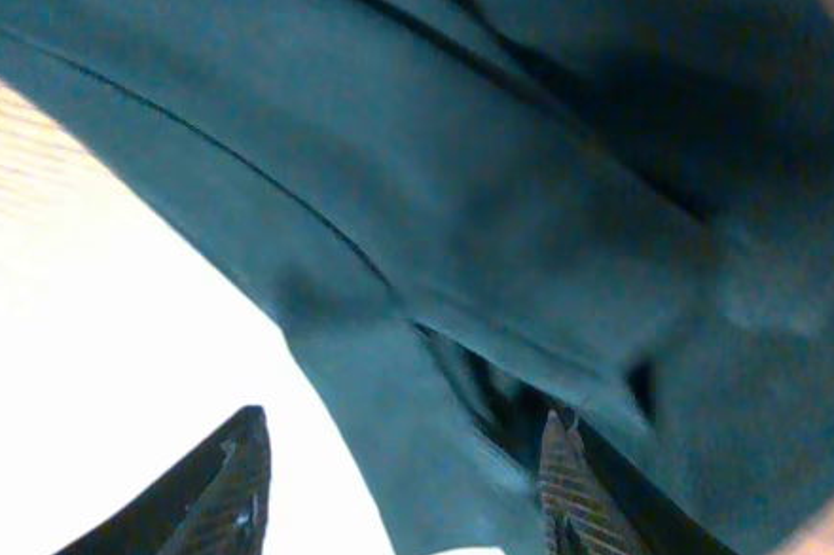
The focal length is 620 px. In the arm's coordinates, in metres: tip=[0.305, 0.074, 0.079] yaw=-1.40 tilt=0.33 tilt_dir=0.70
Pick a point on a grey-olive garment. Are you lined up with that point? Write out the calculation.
Grey-olive garment: pixel (491, 112)
Spot straight below the gripper: (462, 301)
Offset right in the picture ~ 0.008 m
Offset up in the picture ~ 0.056 m
Picture right, in the arm's axes = (cos(yaw), sin(yaw)) = (cos(-1.40), sin(-1.40)) = (0.170, -0.985)
Picture up, in the arm's axes = (-sin(yaw), cos(yaw)) = (0.985, 0.170)
Move = offset right * picture right + offset up * picture up = 0.008 * (0.170, -0.985) + 0.056 * (0.985, 0.170) = (0.057, 0.002) m
Target = tip + move = (0.305, 0.074) + (0.057, 0.002) = (0.362, 0.076) m
Length of the move = sqrt(0.057**2 + 0.002**2) = 0.057 m
Lined up (within 0.02 m)? 0.057 >= 0.02, so no
